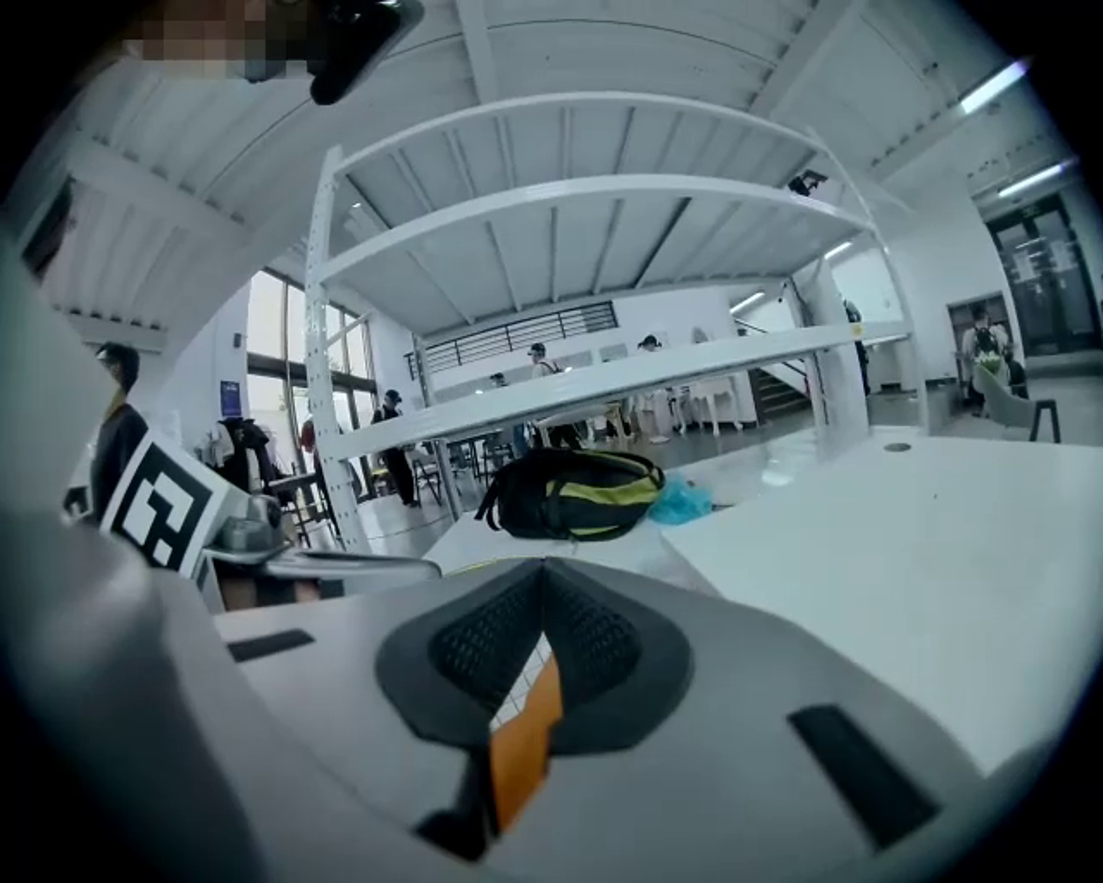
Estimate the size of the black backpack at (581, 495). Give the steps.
True size ~ 42.0 cm
Endpoints: (488, 490), (655, 499)
Size in the image = sqrt((655 - 488)**2 + (499 - 490)**2) = 167 px
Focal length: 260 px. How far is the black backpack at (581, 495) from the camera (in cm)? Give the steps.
Distance from the camera = focal length * true size / size in the image = 260 * 42.0 / 167 = 65.4 cm
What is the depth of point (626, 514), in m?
0.56
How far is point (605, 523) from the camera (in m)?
0.56
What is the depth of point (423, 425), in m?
0.45
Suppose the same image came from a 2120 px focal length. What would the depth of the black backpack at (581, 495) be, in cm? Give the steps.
Distance from the camera = focal length * true size / size in the image = 2120 * 42.0 / 167 = 533.2 cm
